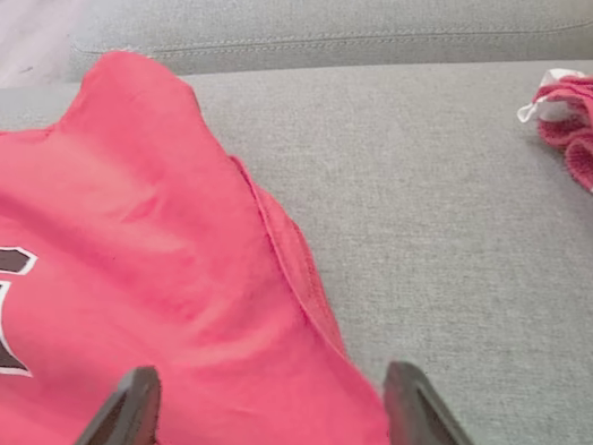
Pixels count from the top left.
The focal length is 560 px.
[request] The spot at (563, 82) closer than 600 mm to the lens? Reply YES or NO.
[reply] YES
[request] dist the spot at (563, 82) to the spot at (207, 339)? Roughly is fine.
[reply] roughly 214 mm
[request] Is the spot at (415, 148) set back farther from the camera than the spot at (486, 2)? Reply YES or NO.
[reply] NO
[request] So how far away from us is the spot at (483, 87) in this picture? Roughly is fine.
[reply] Roughly 373 mm from the viewpoint.
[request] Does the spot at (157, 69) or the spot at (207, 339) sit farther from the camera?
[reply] The spot at (157, 69).
